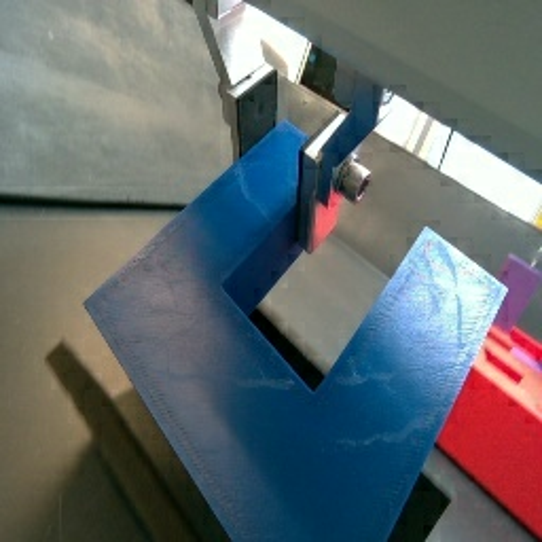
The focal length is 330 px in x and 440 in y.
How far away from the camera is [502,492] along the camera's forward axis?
0.215m

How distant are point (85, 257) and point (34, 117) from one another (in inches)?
3.62

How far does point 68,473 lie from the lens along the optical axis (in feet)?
0.385

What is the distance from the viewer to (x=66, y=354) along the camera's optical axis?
107 millimetres

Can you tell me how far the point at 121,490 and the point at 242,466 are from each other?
6.2 cm

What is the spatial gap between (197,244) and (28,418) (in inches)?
3.25

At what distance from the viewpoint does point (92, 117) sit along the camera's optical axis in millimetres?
272

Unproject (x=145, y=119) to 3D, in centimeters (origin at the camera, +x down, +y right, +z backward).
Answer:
(-11.0, -11.7, -32.0)

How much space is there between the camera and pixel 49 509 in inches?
4.22

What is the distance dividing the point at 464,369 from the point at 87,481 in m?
0.130

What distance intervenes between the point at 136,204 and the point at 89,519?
221 millimetres

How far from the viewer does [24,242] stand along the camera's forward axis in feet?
0.647

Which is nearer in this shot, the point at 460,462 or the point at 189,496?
the point at 189,496

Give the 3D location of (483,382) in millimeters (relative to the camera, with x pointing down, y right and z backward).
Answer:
(55, 145, -216)

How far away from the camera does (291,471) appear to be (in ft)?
0.280

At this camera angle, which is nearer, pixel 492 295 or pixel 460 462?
pixel 492 295

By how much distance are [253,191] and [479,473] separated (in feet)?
0.710

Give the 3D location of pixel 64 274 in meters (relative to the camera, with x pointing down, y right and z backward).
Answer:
(0.002, -0.118, -0.193)

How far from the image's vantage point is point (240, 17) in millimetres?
120

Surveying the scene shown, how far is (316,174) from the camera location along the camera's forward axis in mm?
111

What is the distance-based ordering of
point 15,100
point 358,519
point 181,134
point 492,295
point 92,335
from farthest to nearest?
point 181,134 > point 15,100 > point 92,335 > point 492,295 > point 358,519

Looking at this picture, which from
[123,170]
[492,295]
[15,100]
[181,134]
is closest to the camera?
[492,295]

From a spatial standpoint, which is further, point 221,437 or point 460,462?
point 460,462
